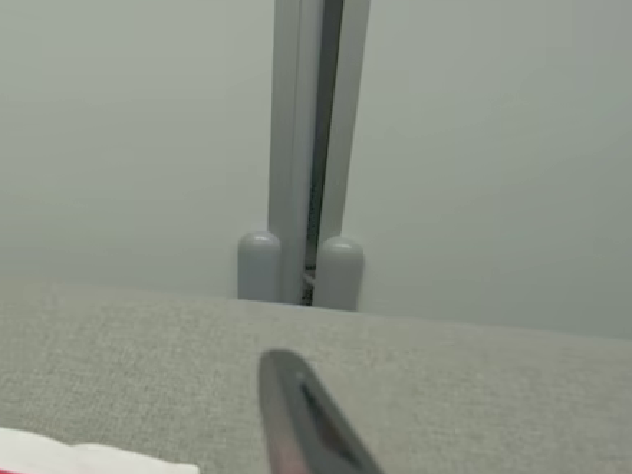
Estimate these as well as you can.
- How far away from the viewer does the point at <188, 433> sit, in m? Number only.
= 0.269
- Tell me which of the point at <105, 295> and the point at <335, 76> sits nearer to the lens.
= point at <105, 295>
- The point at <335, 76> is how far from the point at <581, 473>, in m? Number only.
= 0.389
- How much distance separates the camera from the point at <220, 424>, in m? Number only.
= 0.276
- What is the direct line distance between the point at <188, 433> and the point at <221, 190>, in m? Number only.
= 0.387
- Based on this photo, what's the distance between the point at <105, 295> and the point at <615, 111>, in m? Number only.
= 0.396
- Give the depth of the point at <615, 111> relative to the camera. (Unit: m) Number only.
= 0.577
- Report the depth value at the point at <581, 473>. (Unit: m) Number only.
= 0.276
